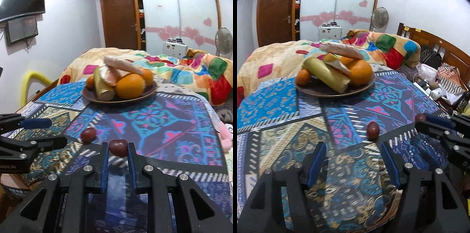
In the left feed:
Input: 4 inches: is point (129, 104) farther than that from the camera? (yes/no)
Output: yes
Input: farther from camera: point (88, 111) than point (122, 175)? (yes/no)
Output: yes
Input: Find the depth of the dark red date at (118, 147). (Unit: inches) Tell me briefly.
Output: 4.5 inches, roughly.
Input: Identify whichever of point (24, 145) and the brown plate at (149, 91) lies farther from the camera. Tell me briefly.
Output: It's the brown plate at (149, 91).
